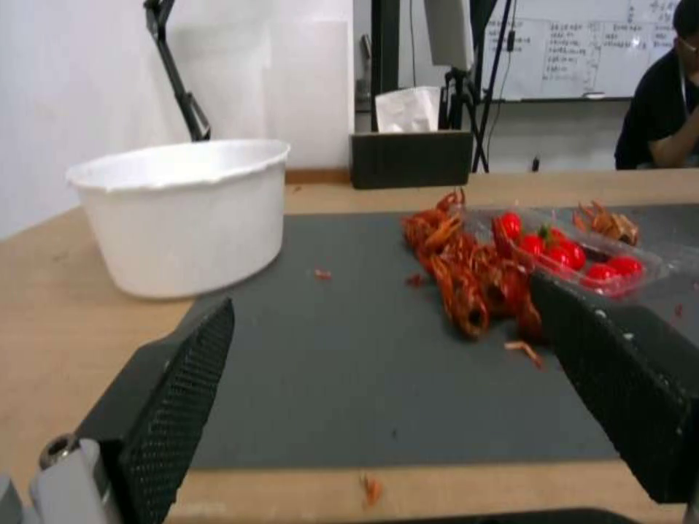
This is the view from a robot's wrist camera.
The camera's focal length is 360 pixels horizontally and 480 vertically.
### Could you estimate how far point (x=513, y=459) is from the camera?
about 18.6 cm

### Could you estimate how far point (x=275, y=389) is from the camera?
about 24.0 cm

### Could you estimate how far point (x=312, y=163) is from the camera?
about 75.0 cm

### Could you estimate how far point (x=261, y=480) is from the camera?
about 18.3 cm

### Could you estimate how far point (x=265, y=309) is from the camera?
about 32.6 cm

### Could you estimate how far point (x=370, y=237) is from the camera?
about 46.8 cm

